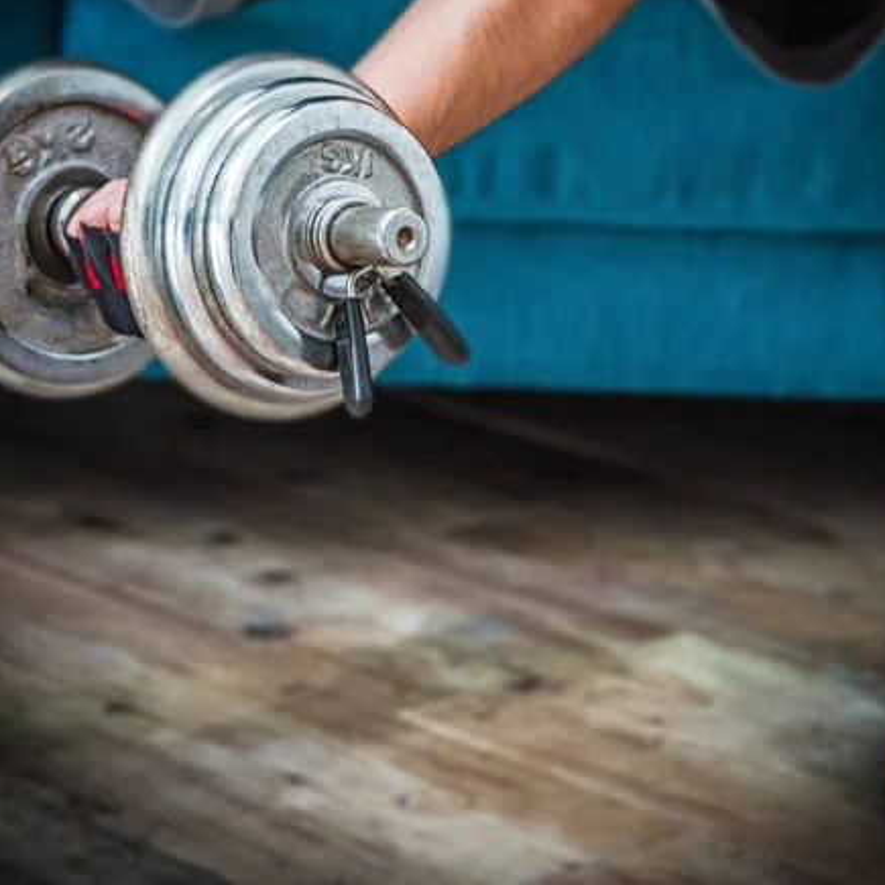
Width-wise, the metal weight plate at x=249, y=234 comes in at 0.6 ft.
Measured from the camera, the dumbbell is 4.5 ft away.
